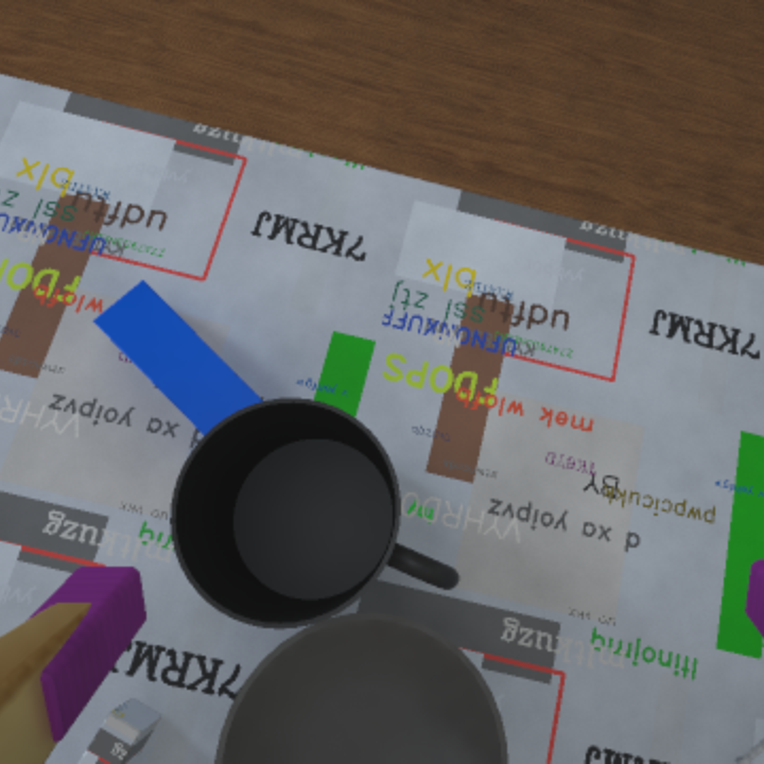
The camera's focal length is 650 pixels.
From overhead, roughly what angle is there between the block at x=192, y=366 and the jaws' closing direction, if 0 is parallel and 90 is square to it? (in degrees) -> 45°
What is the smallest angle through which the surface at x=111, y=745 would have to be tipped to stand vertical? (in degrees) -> 90°
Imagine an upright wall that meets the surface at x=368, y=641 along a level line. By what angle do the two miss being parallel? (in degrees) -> 44°
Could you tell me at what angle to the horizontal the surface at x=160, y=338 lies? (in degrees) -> 0°
